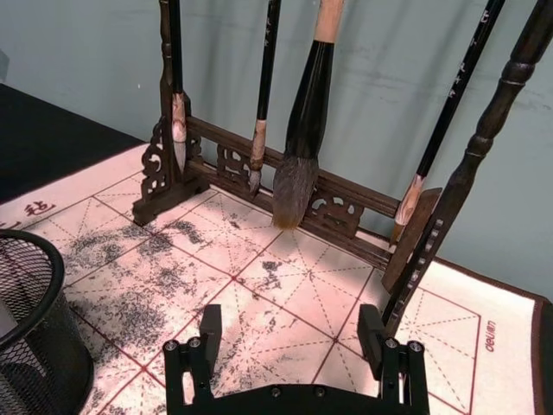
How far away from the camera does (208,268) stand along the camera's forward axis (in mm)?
304

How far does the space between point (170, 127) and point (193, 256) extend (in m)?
0.122

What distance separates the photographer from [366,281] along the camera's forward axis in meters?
0.315

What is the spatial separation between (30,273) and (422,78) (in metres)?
0.328

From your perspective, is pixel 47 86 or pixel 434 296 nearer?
pixel 434 296

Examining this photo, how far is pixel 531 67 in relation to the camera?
16.4 cm

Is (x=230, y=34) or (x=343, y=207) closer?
(x=343, y=207)

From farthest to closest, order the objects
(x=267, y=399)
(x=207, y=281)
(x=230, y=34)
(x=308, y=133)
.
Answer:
(x=230, y=34) > (x=207, y=281) > (x=308, y=133) > (x=267, y=399)

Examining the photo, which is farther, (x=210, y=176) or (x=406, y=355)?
(x=210, y=176)

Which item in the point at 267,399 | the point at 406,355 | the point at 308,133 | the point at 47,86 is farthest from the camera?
the point at 47,86

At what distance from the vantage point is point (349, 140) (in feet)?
1.161

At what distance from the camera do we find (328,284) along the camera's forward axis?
0.306 meters

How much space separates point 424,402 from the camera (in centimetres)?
11.3

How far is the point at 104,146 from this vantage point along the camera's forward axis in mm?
457

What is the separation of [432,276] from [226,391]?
0.723ft

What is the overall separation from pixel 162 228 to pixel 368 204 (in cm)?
20.5

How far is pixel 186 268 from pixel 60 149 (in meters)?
0.277

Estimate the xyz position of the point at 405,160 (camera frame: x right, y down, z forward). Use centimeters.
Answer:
(13.0, -4.7, 33.6)

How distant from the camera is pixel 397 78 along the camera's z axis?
12.05 inches

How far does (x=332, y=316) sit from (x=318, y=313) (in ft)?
0.038

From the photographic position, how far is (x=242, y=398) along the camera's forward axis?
0.101m

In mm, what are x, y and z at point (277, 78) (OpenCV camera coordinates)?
(3, -137, 358)

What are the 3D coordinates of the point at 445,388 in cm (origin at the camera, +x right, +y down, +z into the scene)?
(12.1, 12.8, 23.9)
